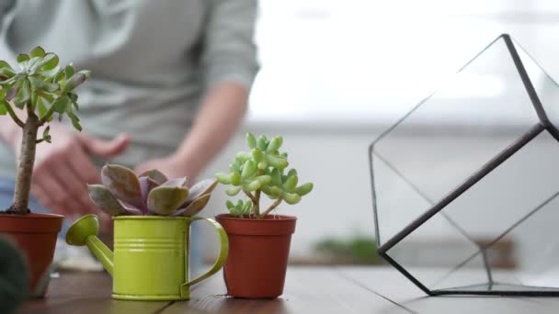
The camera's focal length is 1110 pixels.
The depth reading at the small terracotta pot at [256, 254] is 95.5 cm.
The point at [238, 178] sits 93.6 cm from the camera.
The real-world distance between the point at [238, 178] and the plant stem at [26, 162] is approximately 17.6 cm.
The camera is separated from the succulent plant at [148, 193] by 92.2 cm.
